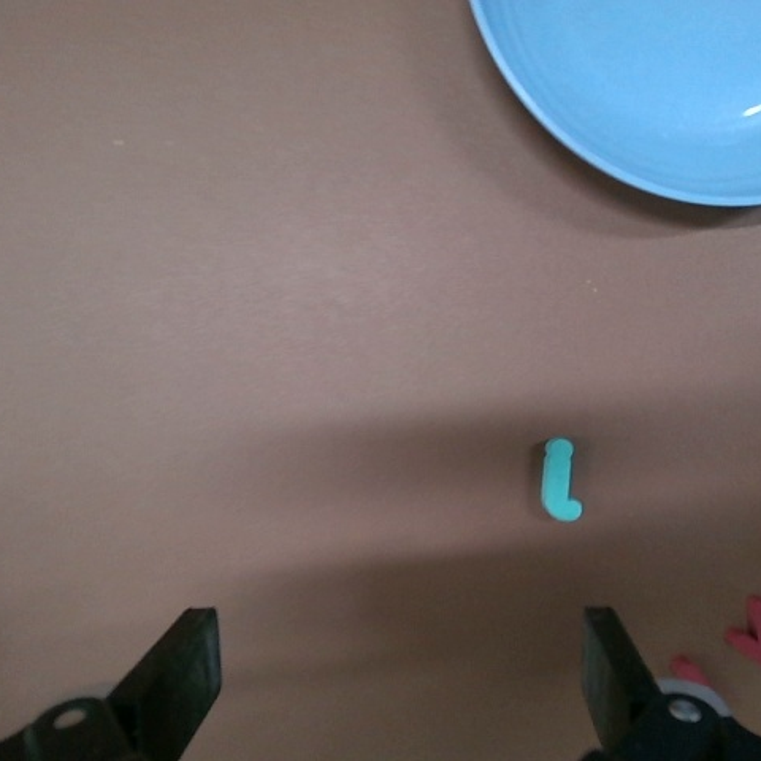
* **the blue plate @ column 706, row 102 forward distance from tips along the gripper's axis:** 0.10 meters
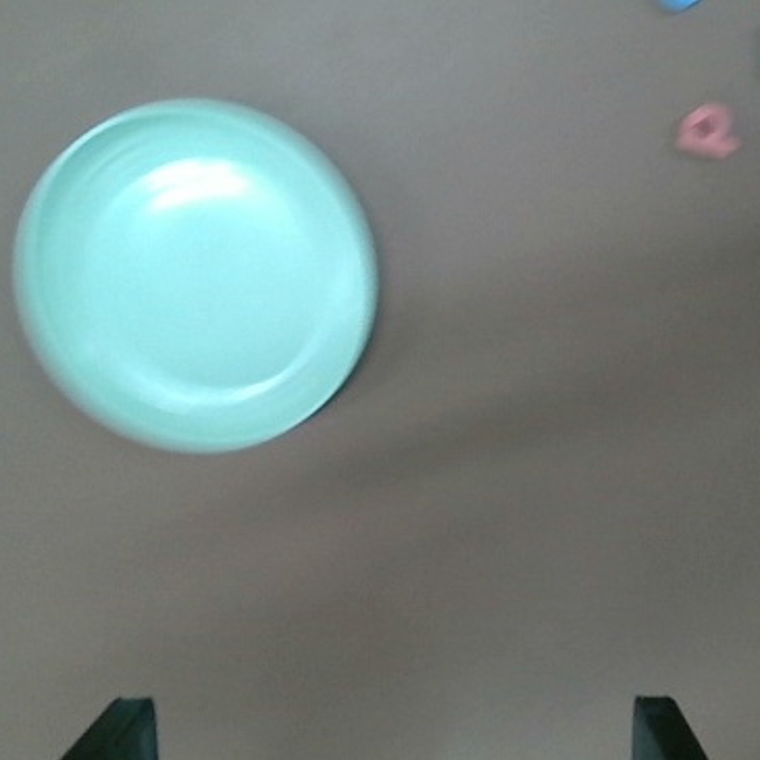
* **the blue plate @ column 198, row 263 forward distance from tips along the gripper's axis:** 0.33 meters
